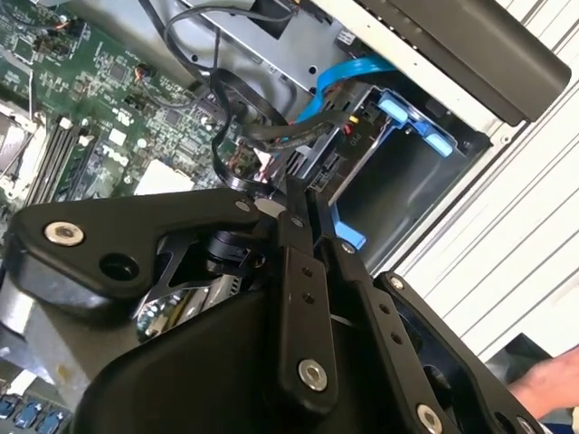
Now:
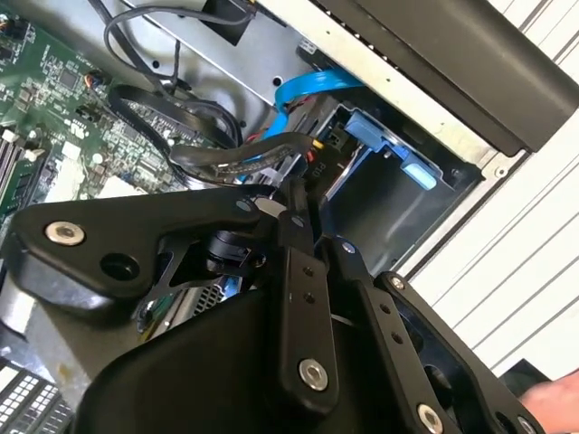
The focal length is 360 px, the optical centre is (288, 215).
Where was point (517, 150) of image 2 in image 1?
[519, 121]
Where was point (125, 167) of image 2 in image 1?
[165, 152]
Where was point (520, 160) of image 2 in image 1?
[521, 129]
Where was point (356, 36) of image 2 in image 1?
[391, 29]
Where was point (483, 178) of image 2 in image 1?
[491, 144]
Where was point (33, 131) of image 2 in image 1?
[85, 119]
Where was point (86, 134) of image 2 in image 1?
[131, 121]
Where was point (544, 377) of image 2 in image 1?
[544, 353]
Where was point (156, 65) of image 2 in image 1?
[194, 59]
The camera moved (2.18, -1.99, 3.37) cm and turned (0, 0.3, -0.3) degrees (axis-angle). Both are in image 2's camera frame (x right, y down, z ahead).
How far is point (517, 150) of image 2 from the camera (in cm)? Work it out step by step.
Same point in image 1: (519, 121)
Lens distortion: small
With the camera's turn undone = (519, 121) rotated by (0, -0.3, 0.3) degrees = (517, 123)
Disparity in y = 123 - 150 = -27 px
Pixels from centre = 123 - 215 = -92 px
Depth = (focal length × move down - pixels from centre × move ahead) / disparity = (360 × (-1.99) - (-92) × 3.37) / (-27) = (-716.4 - (-310.04)) / (-27) = -406.36 / (-27) = 15.1 cm
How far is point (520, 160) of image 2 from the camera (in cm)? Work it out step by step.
Same point in image 1: (521, 129)
Lens distortion: small
With the camera's turn undone = (521, 129) rotated by (0, -0.3, 0.3) degrees = (519, 131)
Disparity in y = 131 - 160 = -29 px
Pixels from centre = 131 - 215 = -84 px
Depth = (focal length × move down - pixels from centre × move ahead) / disparity = (360 × (-1.99) - (-84) × 3.37) / (-29) = (-716.4 - (-283.08)) / (-29) = -433.32 / (-29) = 14.9 cm
